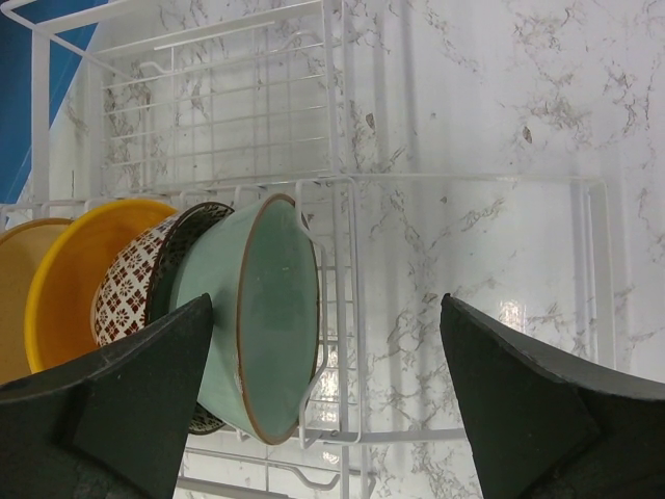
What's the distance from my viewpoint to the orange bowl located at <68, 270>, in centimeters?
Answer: 18.9 centimeters.
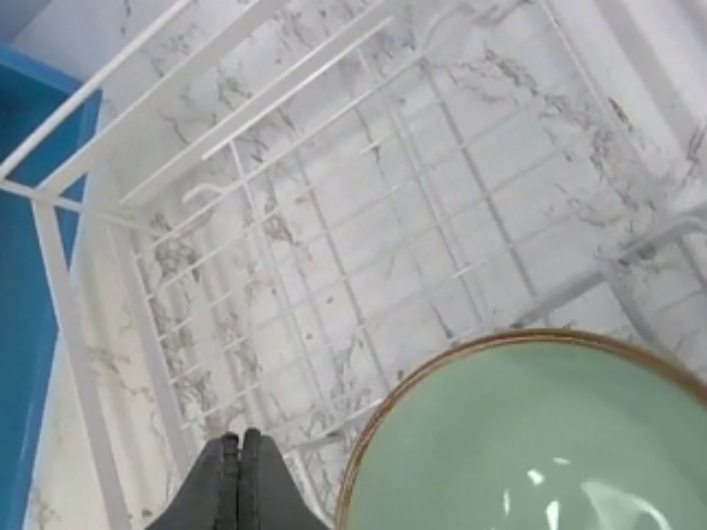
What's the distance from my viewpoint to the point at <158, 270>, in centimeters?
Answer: 53.7 centimeters.
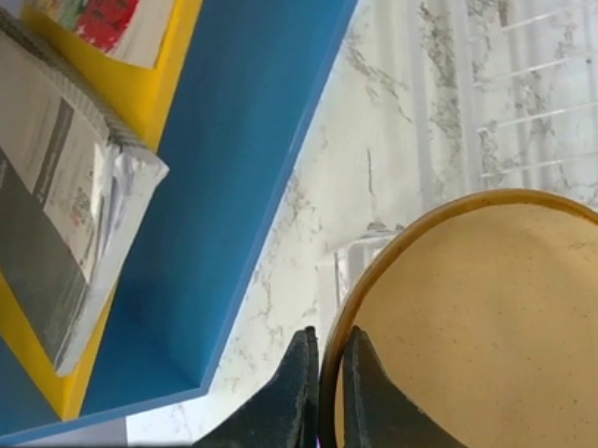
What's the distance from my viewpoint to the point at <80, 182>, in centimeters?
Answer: 39.7 centimeters.
